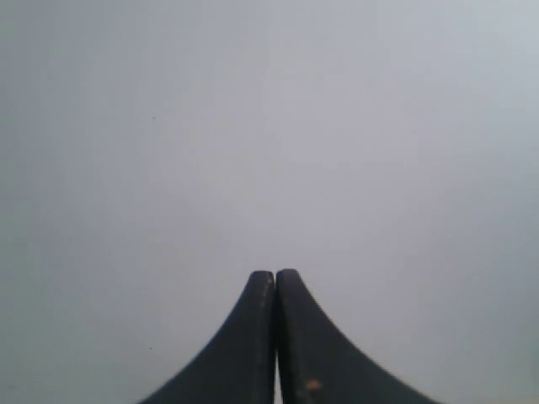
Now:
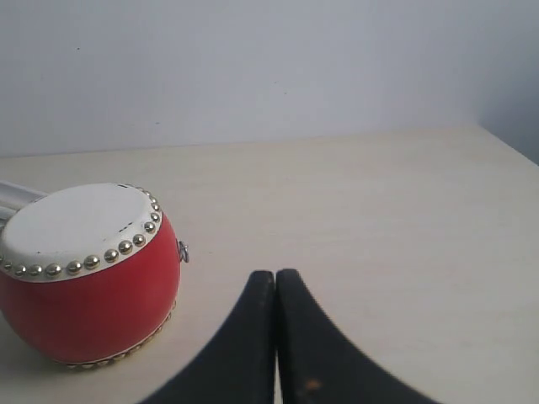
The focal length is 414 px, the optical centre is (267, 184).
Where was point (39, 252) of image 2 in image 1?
out of view
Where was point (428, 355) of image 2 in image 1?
out of view
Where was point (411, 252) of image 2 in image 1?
out of view
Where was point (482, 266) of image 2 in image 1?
out of view
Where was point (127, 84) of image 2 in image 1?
hidden
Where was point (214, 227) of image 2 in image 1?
out of view
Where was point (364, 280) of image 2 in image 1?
out of view
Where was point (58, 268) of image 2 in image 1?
out of view
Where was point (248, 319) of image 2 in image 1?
on the gripper
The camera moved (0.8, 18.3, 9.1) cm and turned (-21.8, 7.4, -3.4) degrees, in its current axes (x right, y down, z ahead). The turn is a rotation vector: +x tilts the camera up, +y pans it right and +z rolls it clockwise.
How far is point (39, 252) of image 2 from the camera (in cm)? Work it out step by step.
In image 1: out of view, so can't triangulate
Depth ≈ 28.6 cm
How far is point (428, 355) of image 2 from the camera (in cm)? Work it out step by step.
In image 1: out of view, so can't triangulate
Depth ≈ 33.4 cm
